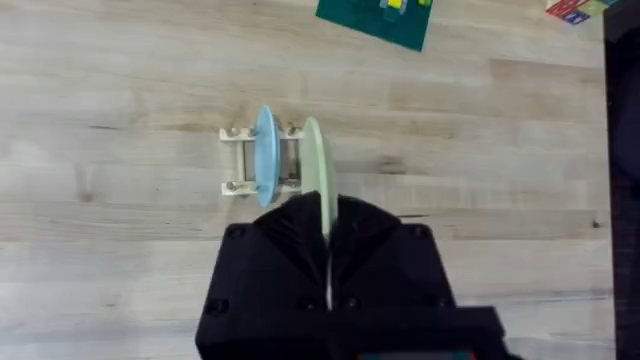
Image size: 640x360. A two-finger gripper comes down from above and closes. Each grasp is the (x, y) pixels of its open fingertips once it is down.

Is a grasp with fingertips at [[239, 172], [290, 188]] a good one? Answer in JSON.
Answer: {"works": true}

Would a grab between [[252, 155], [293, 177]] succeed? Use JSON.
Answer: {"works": true}

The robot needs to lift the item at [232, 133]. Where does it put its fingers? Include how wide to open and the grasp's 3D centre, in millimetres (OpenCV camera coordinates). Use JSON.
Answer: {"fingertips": [[250, 198], [294, 176]], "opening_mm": 52, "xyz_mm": [-55, 14, 393]}

